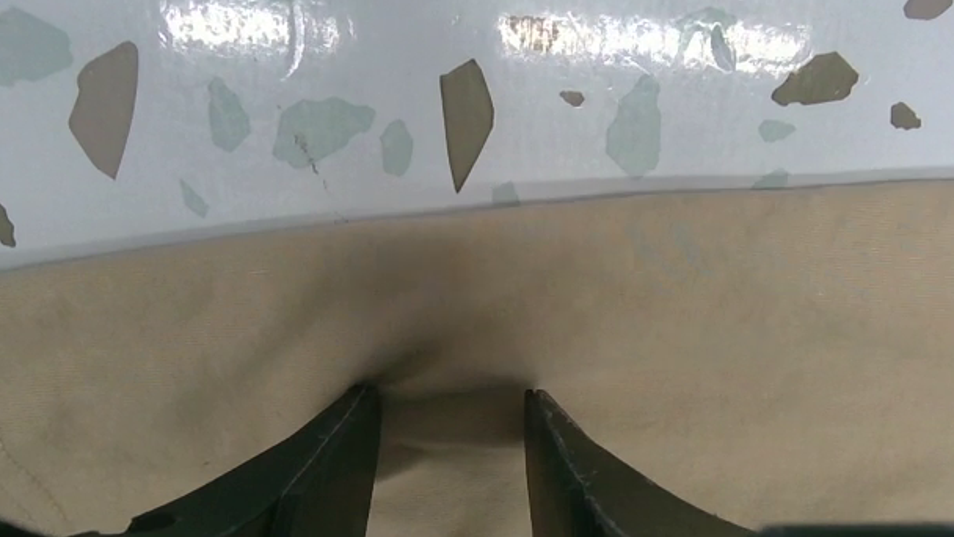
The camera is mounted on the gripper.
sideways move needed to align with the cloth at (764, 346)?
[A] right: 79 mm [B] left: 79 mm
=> A
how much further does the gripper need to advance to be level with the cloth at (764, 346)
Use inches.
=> 0.5 in
